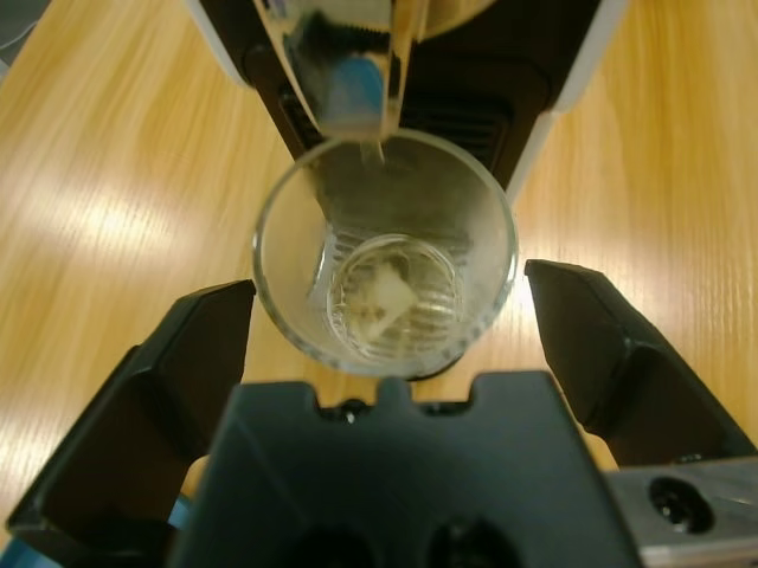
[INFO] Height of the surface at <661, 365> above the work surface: 122 millimetres
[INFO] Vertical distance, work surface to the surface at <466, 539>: 149 millimetres
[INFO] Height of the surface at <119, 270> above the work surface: 0 millimetres
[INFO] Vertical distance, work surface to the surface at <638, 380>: 116 millimetres
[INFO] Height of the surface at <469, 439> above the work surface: 144 millimetres
